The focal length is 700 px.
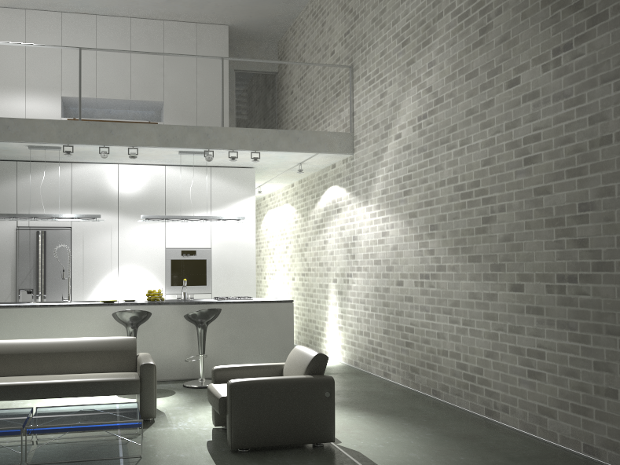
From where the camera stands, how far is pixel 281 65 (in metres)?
13.9

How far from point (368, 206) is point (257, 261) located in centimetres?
711

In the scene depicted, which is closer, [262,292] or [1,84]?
[1,84]

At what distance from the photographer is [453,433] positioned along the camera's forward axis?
5828 mm

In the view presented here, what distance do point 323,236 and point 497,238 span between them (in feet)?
16.8

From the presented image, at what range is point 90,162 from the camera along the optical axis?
10347mm

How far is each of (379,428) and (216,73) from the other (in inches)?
346

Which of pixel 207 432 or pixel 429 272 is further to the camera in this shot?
pixel 429 272

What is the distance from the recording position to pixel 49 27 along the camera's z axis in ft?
40.2

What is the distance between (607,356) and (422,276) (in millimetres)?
2953

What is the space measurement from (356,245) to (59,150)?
4.18m

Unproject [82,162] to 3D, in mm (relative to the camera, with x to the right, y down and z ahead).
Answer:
(-3414, -1041, 10339)

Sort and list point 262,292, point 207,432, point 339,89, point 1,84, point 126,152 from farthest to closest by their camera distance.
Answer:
point 262,292 > point 1,84 > point 339,89 > point 126,152 > point 207,432

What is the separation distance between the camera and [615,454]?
4.81m

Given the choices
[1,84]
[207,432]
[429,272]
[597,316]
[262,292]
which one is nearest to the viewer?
[597,316]

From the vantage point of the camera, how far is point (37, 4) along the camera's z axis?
1197cm

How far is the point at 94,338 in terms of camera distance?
6823 mm

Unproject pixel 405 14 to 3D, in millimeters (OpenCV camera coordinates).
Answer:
(1110, -2531, 8211)

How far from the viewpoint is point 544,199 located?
18.4 ft

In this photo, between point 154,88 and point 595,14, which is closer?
point 595,14

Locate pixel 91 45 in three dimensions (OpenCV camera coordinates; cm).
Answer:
(-392, -335, 1244)

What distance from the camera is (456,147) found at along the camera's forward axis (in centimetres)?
700

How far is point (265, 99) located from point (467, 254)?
833cm
